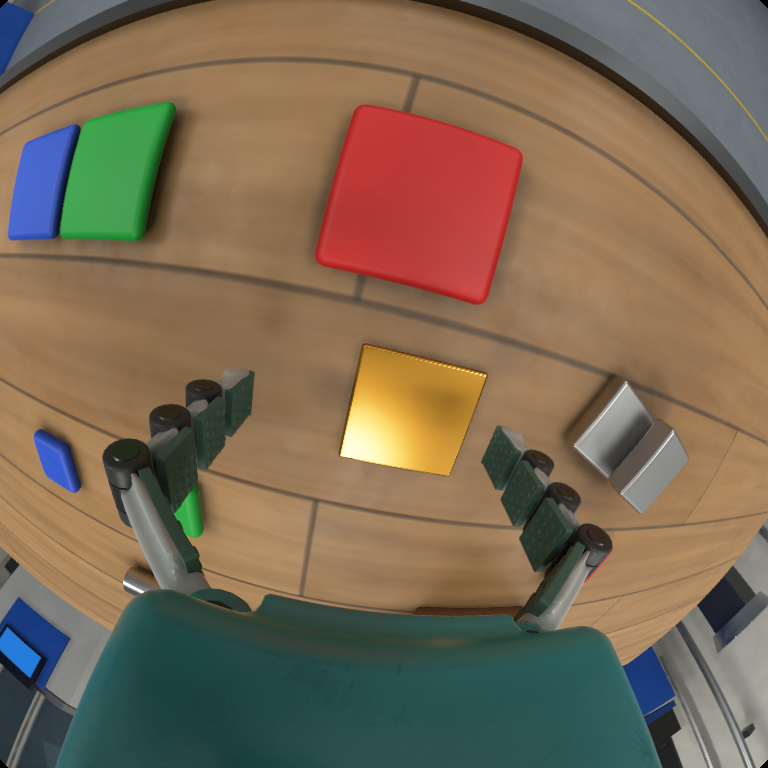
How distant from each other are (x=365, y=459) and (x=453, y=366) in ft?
0.261

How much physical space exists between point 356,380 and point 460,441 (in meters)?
0.075

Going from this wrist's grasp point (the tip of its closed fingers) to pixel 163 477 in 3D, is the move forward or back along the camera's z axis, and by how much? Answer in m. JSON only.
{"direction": "back", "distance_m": 0.075}

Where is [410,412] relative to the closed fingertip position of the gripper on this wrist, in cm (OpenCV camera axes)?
(2.0, 0.0, 4.0)

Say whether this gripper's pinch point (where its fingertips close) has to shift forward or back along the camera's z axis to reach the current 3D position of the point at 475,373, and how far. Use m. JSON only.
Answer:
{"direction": "forward", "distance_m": 0.032}

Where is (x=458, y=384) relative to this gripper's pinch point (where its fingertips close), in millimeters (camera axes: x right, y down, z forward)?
(47, -17, 34)

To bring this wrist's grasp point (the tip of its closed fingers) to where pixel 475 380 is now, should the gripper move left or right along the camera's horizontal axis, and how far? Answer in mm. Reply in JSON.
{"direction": "right", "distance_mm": 57}

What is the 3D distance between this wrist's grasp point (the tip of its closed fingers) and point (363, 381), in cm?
3.8

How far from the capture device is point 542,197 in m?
0.147

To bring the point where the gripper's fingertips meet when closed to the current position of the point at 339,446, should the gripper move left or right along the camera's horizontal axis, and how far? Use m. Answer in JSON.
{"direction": "left", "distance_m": 0.024}

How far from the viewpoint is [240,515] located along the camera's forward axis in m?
0.225

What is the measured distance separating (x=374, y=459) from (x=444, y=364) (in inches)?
2.91

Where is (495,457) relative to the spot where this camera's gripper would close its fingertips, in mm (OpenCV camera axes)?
(57, 18, -5)

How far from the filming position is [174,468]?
0.078 metres

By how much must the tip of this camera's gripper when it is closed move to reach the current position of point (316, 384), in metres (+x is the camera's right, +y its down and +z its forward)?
(-0.035, -0.017, 0.038)

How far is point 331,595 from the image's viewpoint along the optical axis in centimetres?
26.3

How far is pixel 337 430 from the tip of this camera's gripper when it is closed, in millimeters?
56

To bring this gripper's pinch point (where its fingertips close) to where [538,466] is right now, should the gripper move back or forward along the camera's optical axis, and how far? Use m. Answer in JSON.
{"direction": "back", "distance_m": 0.029}

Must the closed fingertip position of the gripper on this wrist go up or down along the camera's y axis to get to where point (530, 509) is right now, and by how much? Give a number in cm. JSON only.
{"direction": "down", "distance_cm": 3.2}

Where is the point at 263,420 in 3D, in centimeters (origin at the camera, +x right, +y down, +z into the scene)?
(-7.6, 2.3, 19.4)
